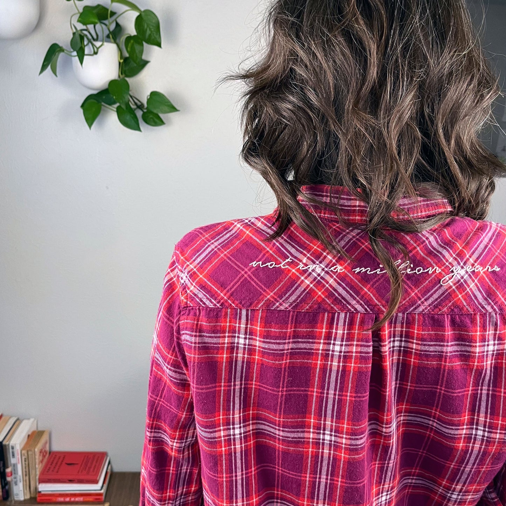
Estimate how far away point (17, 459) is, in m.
1.638
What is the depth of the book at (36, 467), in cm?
167.1
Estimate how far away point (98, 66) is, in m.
1.384
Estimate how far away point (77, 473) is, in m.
1.643
